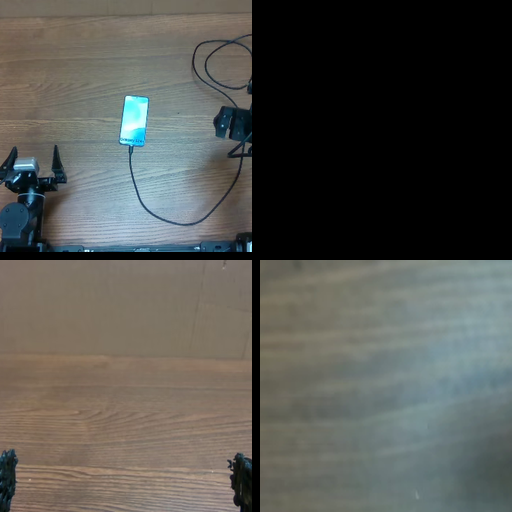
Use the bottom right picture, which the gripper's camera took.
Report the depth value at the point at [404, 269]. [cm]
28.0 centimetres

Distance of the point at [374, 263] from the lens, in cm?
28.5 centimetres

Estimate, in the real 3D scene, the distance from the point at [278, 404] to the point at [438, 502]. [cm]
11.7 centimetres

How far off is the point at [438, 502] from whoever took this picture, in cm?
28.1 centimetres

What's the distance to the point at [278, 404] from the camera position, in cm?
30.6 centimetres

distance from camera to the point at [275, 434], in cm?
30.7 centimetres

